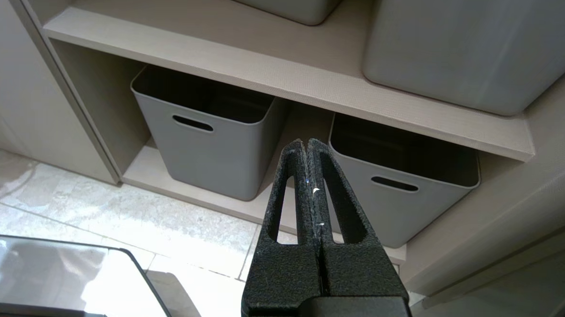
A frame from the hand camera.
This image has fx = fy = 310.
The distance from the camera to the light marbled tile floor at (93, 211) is 760 mm.
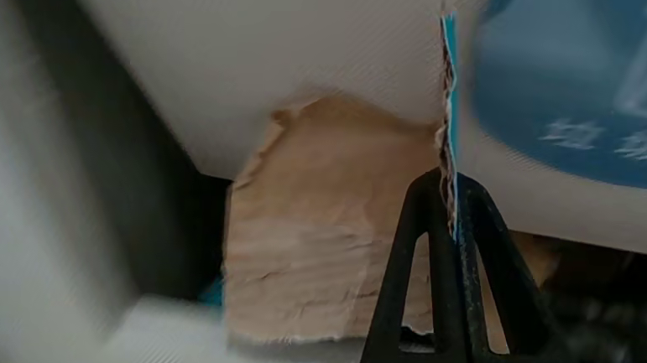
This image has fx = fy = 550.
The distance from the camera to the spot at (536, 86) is 100 mm.
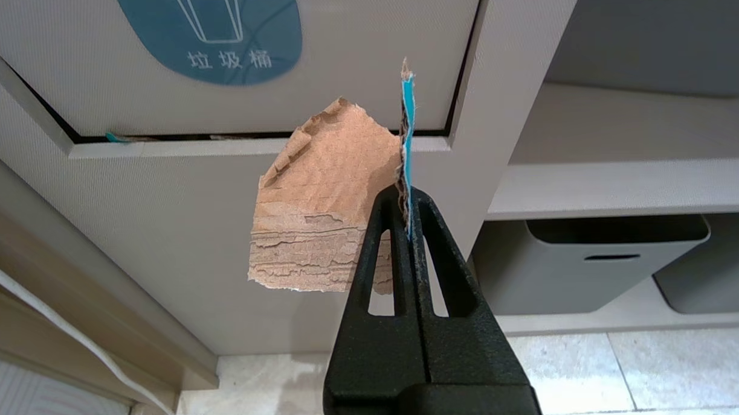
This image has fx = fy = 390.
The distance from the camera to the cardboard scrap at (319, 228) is 149 mm.
